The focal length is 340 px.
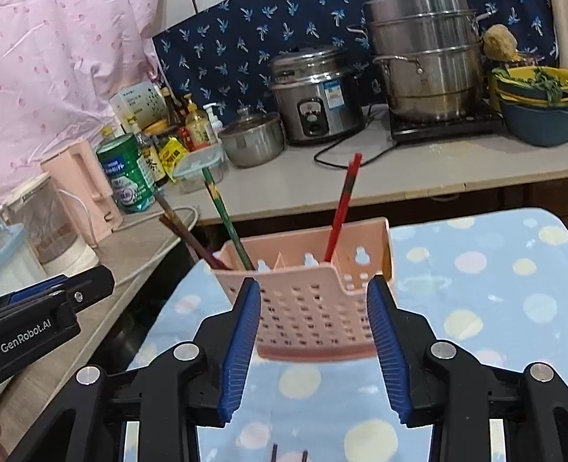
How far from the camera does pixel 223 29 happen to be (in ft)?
3.43

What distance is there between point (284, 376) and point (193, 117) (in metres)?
0.94

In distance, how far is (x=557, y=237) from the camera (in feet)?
1.28

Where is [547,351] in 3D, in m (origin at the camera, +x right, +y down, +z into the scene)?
(0.279, 0.140, 0.267)

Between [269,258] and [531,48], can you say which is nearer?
[269,258]

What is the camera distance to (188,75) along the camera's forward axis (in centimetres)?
119.8

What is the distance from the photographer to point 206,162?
2.861 feet

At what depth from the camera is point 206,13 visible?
1.02 m

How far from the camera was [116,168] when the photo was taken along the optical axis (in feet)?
2.75

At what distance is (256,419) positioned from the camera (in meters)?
0.34

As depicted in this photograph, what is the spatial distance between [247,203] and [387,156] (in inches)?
13.35

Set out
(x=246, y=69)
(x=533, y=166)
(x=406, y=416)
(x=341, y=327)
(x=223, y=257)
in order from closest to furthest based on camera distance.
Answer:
(x=406, y=416)
(x=341, y=327)
(x=223, y=257)
(x=533, y=166)
(x=246, y=69)

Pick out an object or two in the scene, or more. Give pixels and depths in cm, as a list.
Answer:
- holder (312,301): 33.4 cm

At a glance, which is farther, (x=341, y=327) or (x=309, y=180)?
(x=309, y=180)

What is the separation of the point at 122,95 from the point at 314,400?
3.730 ft

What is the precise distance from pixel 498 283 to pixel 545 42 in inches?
33.64

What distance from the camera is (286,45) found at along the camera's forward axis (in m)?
1.03

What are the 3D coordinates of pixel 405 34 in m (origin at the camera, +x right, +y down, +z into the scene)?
(0.262, -0.428, 0.615)
